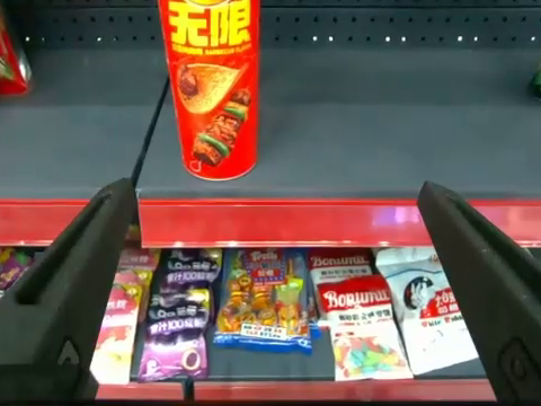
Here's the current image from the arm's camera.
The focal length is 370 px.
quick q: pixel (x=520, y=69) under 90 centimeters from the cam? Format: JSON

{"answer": true}

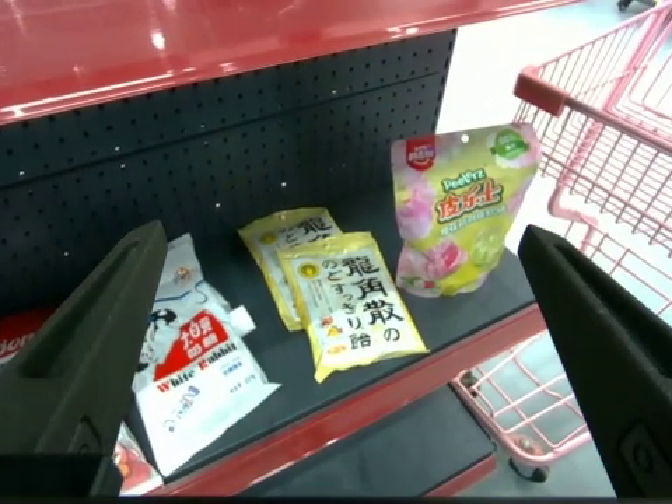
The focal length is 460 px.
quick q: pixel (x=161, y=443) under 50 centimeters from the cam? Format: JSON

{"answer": true}

